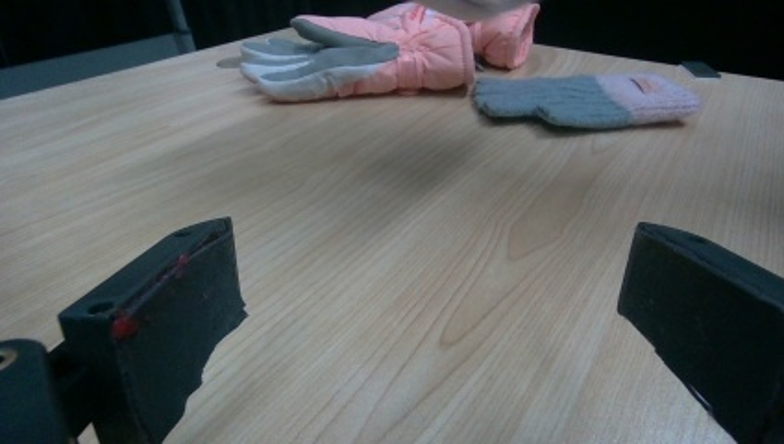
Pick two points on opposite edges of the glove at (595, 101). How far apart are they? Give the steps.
True span ~ 16.1 cm
Opposite edges: (478, 105), (698, 99)
Apparent span = sqrt((698 - 478)**2 + (105 - 99)**2) = 220 px
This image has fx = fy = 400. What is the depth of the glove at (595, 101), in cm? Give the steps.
Distance = focal length * true span / apparent span = 400 * 16.1 / 220 = 29.3 cm
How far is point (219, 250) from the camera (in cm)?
8.3
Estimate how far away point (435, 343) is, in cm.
15.2
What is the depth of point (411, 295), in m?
0.172
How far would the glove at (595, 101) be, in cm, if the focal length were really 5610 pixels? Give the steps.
Distance = focal length * true span / apparent span = 5610 * 16.1 / 220 = 410.6 cm
